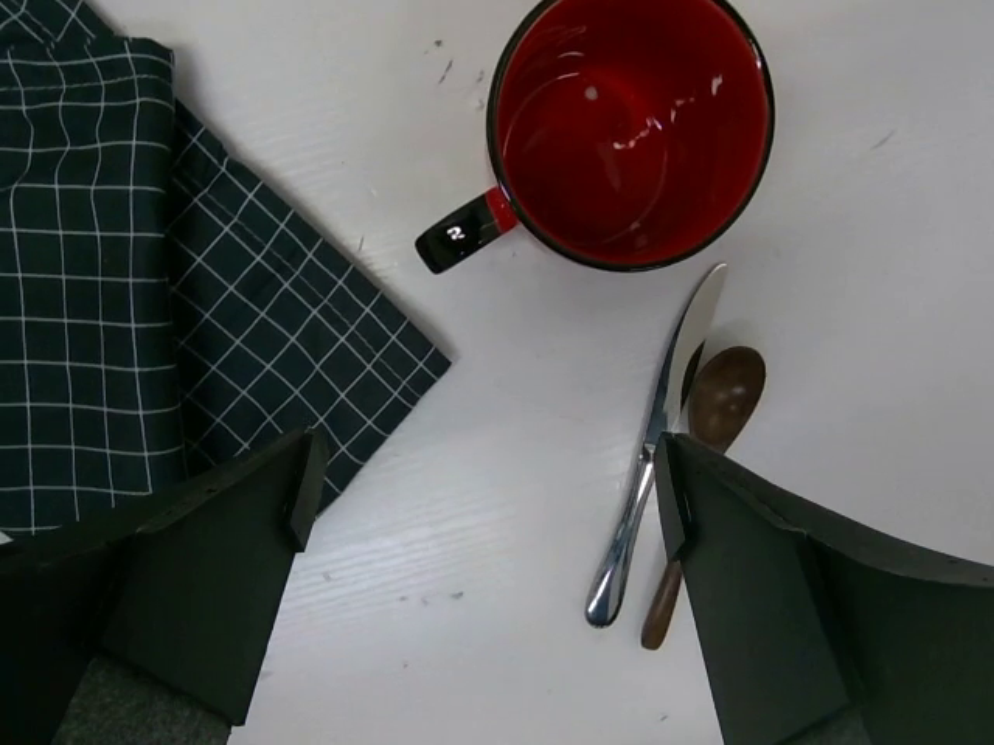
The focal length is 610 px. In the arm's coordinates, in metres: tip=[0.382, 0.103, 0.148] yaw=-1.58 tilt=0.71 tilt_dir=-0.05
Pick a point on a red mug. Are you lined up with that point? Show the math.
Red mug: at (629, 112)
Spot straight below the gripper: (489, 362)
Offset right in the image ≈ 0.059 m
Offset up in the image ≈ 0.108 m
Image right, in the arm's axes = (cos(yaw), sin(yaw)) = (cos(-1.58), sin(-1.58)) = (-0.009, -1.000)
Image up, in the arm's axes = (-sin(yaw), cos(yaw)) = (1.000, -0.009)
Move = offset right × image right + offset up × image up = 0.059 × (-0.009, -1.000) + 0.108 × (1.000, -0.009) = (0.107, -0.060) m
Goal = tip + move = (0.382, 0.103) + (0.107, -0.060) = (0.489, 0.043) m
Length of the move = √(0.107² + (-0.060)²) = 0.123 m
Lined up (within 0.02 m)? 0.123 ≥ 0.02, so no
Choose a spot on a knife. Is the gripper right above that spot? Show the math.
Knife: at (685, 349)
Spot straight below the gripper: (489, 362)
Offset right in the image ≈ 0.092 m
Offset up in the image ≈ 0.005 m
Image right, in the arm's axes = (cos(yaw), sin(yaw)) = (cos(-1.58), sin(-1.58)) = (-0.009, -1.000)
Image up, in the arm's axes = (-sin(yaw), cos(yaw)) = (1.000, -0.009)
Move = offset right × image right + offset up × image up = 0.092 × (-0.009, -1.000) + 0.005 × (1.000, -0.009) = (0.004, -0.092) m
Goal = tip + move = (0.382, 0.103) + (0.004, -0.092) = (0.386, 0.011) m
Length of the move = √(0.004² + (-0.092)²) = 0.092 m
Lined up (within 0.02 m)? 0.092 ≥ 0.02, so no
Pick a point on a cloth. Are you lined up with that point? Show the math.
Cloth: at (288, 340)
Spot straight below the gripper: (489, 362)
Offset right in the image ≈ -0.087 m
Offset up in the image ≈ 0.010 m
Image right, in the arm's axes = (cos(yaw), sin(yaw)) = (cos(-1.58), sin(-1.58)) = (-0.009, -1.000)
Image up, in the arm's axes = (-sin(yaw), cos(yaw)) = (1.000, -0.009)
Move = offset right × image right + offset up × image up = -0.087 × (-0.009, -1.000) + 0.010 × (1.000, -0.009) = (0.011, 0.087) m
Goal = tip + move = (0.382, 0.103) + (0.011, 0.087) = (0.393, 0.190) m
Length of the move = √(0.011² + 0.087²) = 0.088 m
Lined up (within 0.02 m)? 0.088 ≥ 0.02, so no
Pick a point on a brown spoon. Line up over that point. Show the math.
Brown spoon: at (726, 391)
Spot straight below the gripper: (489, 362)
Offset right in the image ≈ 0.106 m
Offset up in the image ≈ -0.012 m
Image right, in the arm's axes = (cos(yaw), sin(yaw)) = (cos(-1.58), sin(-1.58)) = (-0.009, -1.000)
Image up, in the arm's axes = (-sin(yaw), cos(yaw)) = (1.000, -0.009)
Move = offset right × image right + offset up × image up = 0.106 × (-0.009, -1.000) + (-0.012) × (1.000, -0.009) = (-0.013, -0.106) m
Goal = tip + move = (0.382, 0.103) + (-0.013, -0.106) = (0.369, -0.003) m
Length of the move = √((-0.013)² + (-0.106)²) = 0.107 m
Already lined up (within 0.02 m)? 0.107 ≥ 0.02, so no
